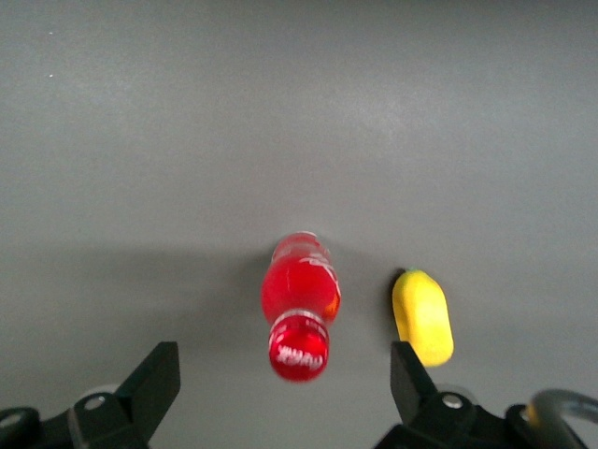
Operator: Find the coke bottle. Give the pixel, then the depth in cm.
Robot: (301, 305), 18 cm
